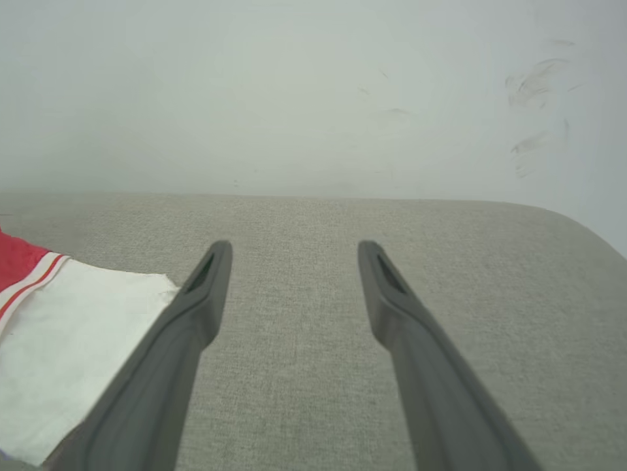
Q1. Is the camera closer to point [226, 338] than to point [257, 152]? Answer yes or no.
A1. Yes

Q2. Which is nearer in depth, point [242, 428] or point [599, 154]? Reply in plain English.
A2. Point [242, 428], I think.

Q3. Is point [307, 453] in excess of 7.8cm from the lens? Answer yes or no.
A3. Yes

Q4. how far is point [599, 154] from point [226, 338] in real life
Reply in plain English.
A4. Around 62.5cm, point to point.

Q5. Can you tell how far point [29, 169] is from the camera? Reply in plain English.
A5. Point [29, 169] sits about 55.9cm away.

Q6. Could you check if point [104, 70] is closer to the camera than 83cm? Answer yes or no.
A6. Yes

